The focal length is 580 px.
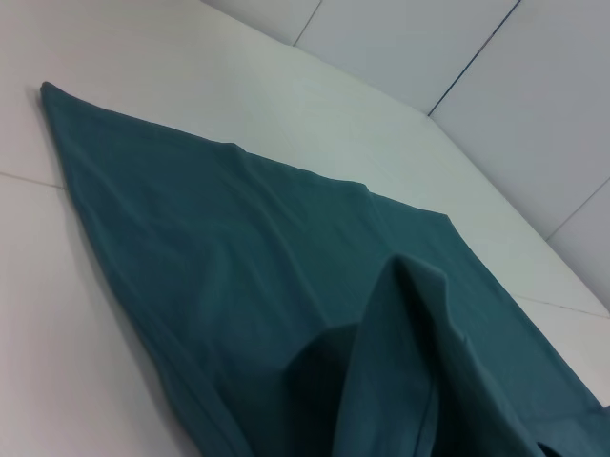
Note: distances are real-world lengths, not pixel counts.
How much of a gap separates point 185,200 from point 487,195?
733 millimetres

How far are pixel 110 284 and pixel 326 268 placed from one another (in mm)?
208

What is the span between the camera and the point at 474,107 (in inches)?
47.75

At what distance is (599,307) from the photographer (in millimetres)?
908

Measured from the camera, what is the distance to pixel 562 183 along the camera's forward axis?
105.1 cm

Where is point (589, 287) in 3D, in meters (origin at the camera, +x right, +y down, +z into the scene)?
(0.489, 0.093, 0.987)

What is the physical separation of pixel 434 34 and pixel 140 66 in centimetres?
73.7

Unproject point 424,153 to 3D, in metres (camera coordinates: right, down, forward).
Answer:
(0.218, -0.137, 1.011)

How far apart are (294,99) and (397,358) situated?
0.612 meters

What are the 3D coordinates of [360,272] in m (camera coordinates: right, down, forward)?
(0.056, 0.037, 0.522)

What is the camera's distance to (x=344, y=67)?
1.119 m

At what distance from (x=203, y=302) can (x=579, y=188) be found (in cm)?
86.9

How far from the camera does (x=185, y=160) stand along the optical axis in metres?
0.493

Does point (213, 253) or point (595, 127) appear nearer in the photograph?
point (213, 253)

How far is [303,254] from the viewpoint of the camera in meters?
0.488

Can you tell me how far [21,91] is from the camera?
431 millimetres

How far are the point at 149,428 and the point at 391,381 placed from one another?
0.117 meters

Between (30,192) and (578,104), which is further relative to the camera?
(578,104)

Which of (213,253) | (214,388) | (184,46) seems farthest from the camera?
(184,46)

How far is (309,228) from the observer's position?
0.529 meters

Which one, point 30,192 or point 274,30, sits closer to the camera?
point 30,192

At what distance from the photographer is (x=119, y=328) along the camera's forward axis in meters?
0.312

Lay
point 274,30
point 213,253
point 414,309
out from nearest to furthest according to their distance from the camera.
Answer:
point 414,309, point 213,253, point 274,30
